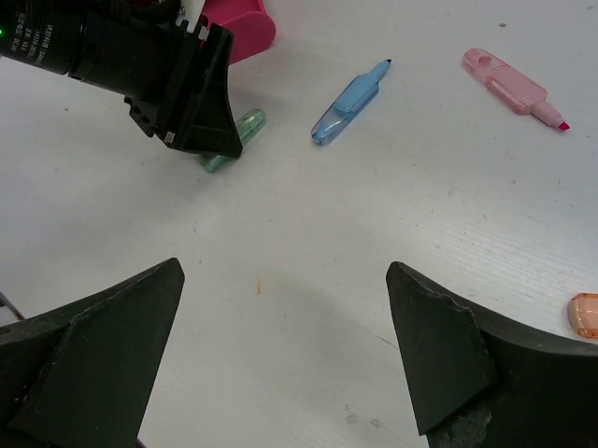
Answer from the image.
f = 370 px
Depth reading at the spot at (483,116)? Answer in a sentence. The depth is 12.4 inches.
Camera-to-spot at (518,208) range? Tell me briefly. Close to 10.7 inches.
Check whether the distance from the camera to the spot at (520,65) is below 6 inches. no
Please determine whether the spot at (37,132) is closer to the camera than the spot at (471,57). no
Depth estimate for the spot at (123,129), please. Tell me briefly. 17.2 inches.
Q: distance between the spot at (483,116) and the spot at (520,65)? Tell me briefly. Roughly 2.6 inches in a straight line.
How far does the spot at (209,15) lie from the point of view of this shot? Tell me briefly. Somewhere near 18.5 inches.
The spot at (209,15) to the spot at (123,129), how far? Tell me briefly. Around 7.3 inches.
